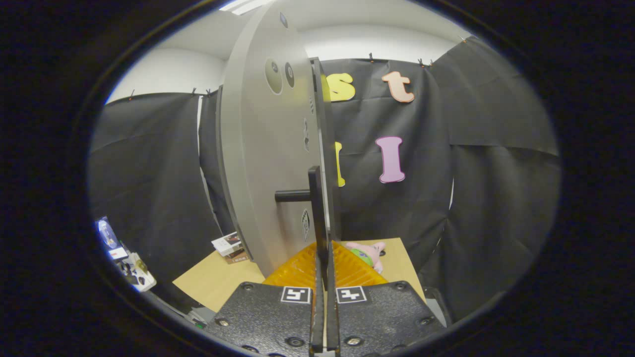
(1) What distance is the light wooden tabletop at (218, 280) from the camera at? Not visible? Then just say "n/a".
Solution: roughly 55 centimetres
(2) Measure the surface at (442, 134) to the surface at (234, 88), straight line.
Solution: roughly 120 centimetres
